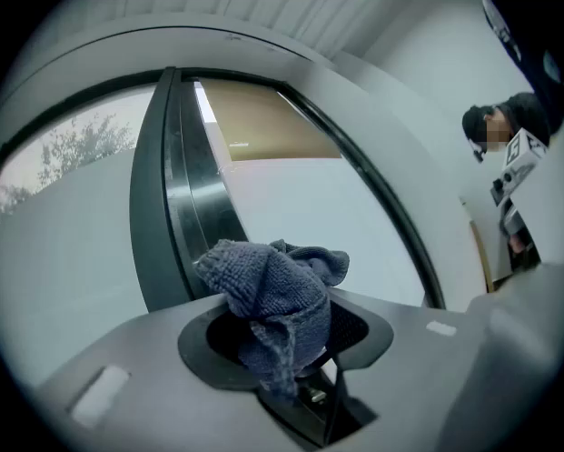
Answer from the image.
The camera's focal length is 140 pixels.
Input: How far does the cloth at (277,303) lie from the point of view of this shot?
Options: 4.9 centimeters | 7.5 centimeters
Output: 7.5 centimeters
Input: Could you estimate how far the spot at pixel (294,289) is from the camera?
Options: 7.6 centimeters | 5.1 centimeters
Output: 7.6 centimeters
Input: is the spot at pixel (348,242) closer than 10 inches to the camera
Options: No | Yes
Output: No
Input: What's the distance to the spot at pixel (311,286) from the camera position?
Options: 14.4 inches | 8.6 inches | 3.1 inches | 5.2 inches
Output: 3.1 inches
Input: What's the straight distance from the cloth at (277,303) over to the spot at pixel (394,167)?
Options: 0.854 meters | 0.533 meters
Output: 0.854 meters
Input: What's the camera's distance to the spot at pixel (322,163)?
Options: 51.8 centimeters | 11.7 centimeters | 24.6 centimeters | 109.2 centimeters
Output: 51.8 centimeters
